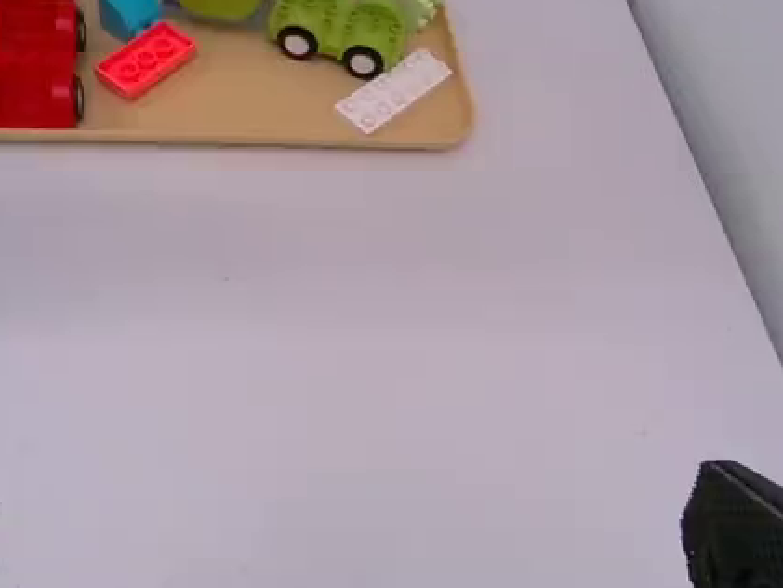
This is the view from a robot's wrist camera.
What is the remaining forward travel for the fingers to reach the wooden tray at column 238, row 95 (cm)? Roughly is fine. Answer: About 42 centimeters
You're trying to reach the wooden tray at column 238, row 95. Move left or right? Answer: Left
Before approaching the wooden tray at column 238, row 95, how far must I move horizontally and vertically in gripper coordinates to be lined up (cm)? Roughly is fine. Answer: Left by 7 centimeters; down by 6 centimeters
